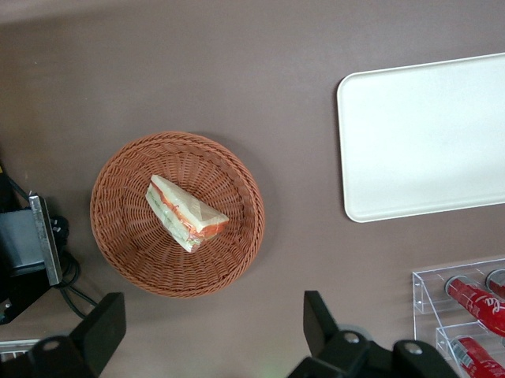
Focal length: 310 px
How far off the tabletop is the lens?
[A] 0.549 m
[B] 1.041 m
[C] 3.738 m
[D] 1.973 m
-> [A] 0.549 m
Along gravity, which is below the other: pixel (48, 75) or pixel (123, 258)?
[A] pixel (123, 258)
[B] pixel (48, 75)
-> [B] pixel (48, 75)
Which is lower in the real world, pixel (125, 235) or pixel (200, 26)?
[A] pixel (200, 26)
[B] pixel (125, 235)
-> [A] pixel (200, 26)
